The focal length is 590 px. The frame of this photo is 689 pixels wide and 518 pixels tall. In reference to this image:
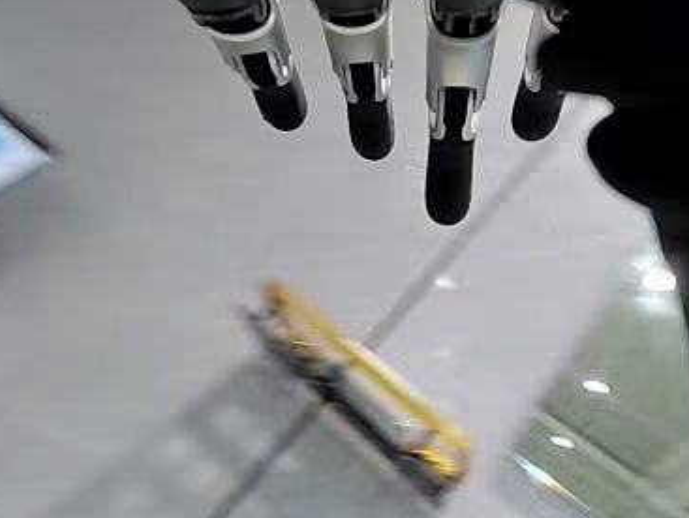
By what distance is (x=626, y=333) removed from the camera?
674 millimetres

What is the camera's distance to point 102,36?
1060mm

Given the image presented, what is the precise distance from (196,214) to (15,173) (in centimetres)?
20.9

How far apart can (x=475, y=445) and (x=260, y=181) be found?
474 millimetres

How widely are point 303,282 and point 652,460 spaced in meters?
0.46

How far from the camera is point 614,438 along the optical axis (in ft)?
2.01

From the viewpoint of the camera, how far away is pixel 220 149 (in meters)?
0.90

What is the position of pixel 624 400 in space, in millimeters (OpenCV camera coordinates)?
(318, 163, 632)

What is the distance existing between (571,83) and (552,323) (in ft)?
2.18

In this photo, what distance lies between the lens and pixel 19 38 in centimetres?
106.7

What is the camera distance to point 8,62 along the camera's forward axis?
3.404ft

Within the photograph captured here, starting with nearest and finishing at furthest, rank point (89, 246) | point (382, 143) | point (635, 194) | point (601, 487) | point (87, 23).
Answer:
point (635, 194)
point (382, 143)
point (601, 487)
point (89, 246)
point (87, 23)

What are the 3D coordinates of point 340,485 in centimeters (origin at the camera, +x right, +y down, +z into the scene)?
(-0.2, 24.1, 63.4)

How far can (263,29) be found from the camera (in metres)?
0.16

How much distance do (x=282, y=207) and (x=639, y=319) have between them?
49.7 cm

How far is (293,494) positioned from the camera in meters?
0.64

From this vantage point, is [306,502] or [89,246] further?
[89,246]

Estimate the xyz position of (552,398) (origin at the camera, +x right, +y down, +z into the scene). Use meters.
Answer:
(0.238, 0.161, 0.645)

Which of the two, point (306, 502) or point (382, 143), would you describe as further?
point (306, 502)

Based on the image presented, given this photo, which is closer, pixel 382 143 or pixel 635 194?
pixel 635 194

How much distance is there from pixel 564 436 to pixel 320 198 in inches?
17.68

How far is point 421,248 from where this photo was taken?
0.78 meters

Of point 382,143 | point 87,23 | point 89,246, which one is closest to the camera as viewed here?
point 382,143
